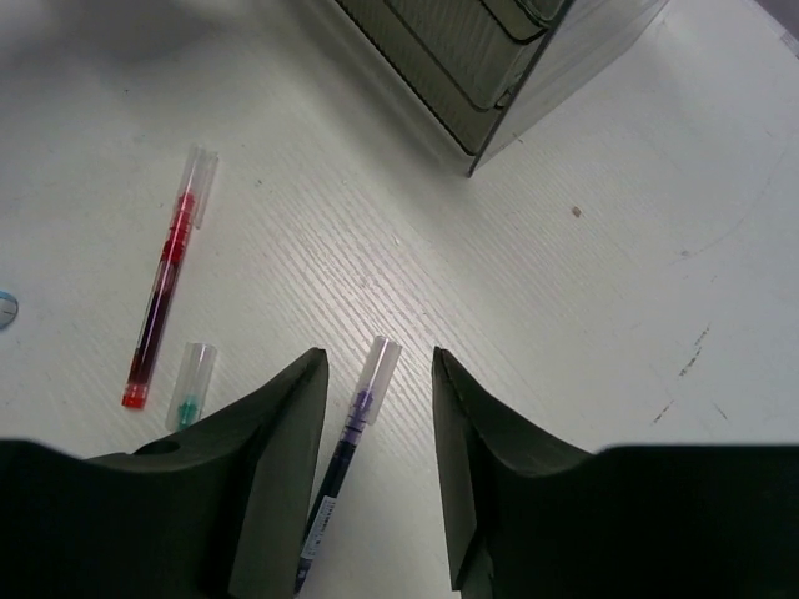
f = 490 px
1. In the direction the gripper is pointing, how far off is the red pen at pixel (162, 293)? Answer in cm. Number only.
7.9
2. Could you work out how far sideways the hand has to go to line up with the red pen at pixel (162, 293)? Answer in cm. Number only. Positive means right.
-11.5
